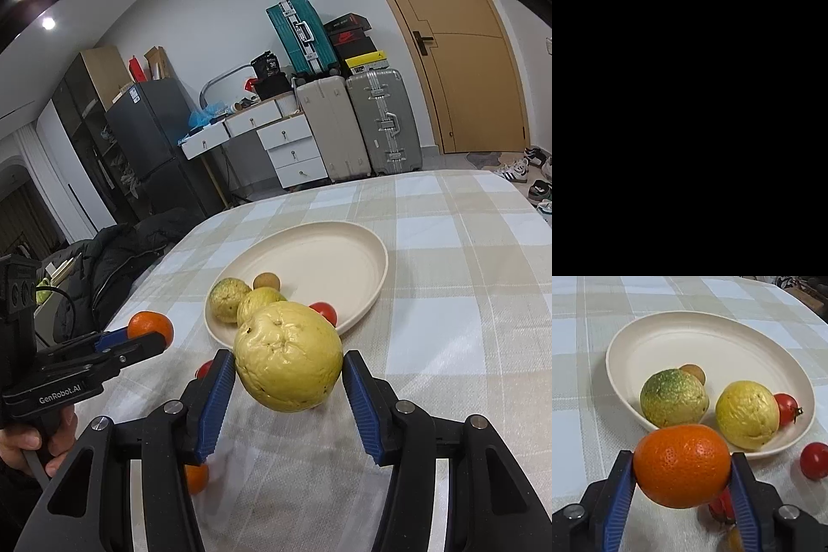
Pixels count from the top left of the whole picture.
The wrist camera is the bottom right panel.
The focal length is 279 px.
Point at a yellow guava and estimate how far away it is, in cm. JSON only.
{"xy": [747, 414], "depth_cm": 18.6}
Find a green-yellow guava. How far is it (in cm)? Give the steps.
Position in the image: (674, 397)
Opposite edges: (639, 401), (705, 392)
Size in the image = sqrt((705 - 639)**2 + (401 - 392)**2) = 67 px
Actual size ~ 4.6 cm
Distance from the camera = focal length * actual size / size in the image = 279 * 4.6 / 67 = 19.2 cm
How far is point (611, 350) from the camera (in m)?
0.237
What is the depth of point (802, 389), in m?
0.263
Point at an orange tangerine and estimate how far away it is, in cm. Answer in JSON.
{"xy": [682, 466], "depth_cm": 9.9}
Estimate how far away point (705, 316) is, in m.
0.319
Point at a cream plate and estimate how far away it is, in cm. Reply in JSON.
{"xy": [688, 333], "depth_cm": 31.3}
